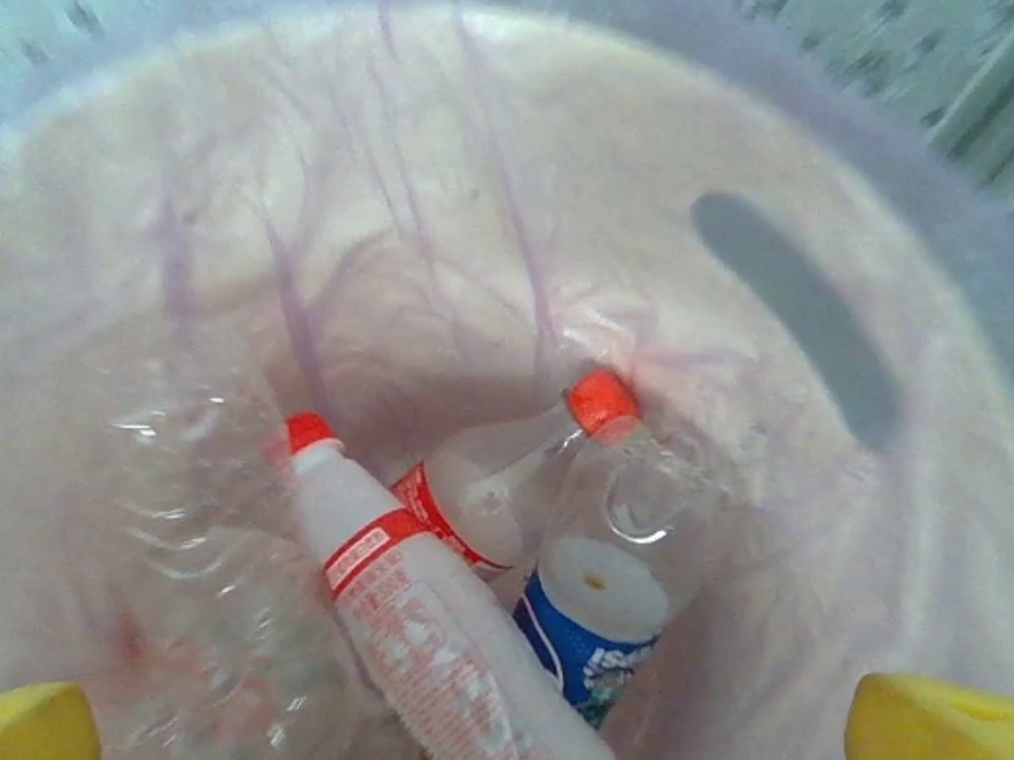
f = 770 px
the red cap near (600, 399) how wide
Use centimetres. 2.5 cm.
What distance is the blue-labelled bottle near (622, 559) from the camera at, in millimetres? 270 mm.
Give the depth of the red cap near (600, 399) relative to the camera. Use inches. 12.0 in.
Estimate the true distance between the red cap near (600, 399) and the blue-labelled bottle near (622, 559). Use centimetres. 6.7 cm.
